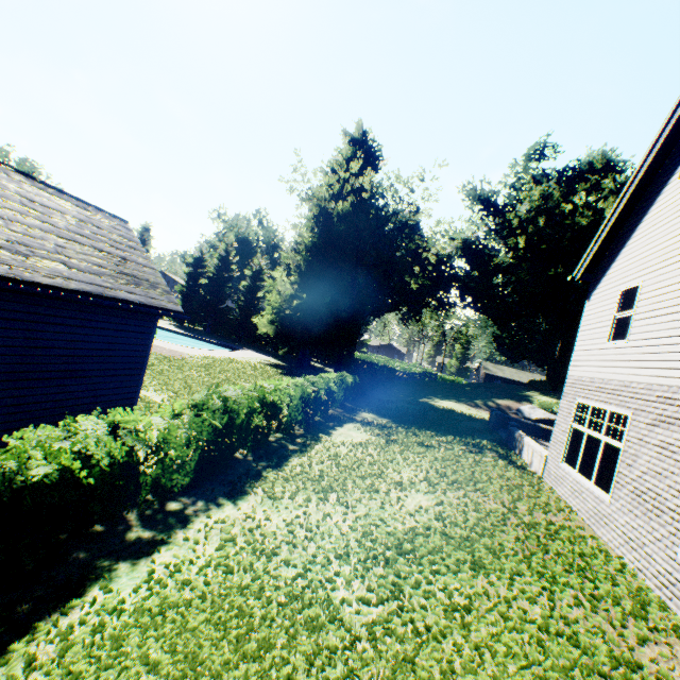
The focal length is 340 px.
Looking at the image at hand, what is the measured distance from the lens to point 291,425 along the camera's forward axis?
11.9 meters

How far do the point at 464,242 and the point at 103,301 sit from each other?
4632 cm

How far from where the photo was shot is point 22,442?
449cm

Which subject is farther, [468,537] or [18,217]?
[18,217]

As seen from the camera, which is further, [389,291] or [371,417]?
[389,291]

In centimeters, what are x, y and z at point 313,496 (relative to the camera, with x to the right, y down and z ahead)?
(-57, 344, 746)

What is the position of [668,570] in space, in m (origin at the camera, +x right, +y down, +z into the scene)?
(5.33, 3.73, 5.52)

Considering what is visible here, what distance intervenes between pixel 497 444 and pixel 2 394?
635 inches

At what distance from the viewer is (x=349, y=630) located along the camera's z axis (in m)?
3.90

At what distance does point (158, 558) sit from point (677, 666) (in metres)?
6.68

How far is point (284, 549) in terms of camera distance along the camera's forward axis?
5.41 meters

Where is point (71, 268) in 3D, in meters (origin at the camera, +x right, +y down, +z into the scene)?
(-5.74, -1.53, 7.27)

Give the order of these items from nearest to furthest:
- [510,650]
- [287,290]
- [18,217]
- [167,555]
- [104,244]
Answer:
[510,650] → [167,555] → [18,217] → [104,244] → [287,290]

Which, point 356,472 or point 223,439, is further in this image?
point 356,472

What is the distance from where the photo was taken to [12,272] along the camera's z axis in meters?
5.95

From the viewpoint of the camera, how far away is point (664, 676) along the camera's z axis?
3.82 metres

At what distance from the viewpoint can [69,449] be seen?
443cm

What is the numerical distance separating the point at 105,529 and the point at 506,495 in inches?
335

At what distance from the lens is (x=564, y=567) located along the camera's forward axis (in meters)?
5.70

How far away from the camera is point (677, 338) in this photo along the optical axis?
6.66 m

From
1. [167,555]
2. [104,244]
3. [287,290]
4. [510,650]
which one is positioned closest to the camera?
[510,650]

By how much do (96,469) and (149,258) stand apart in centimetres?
753

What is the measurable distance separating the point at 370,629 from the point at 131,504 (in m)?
4.55
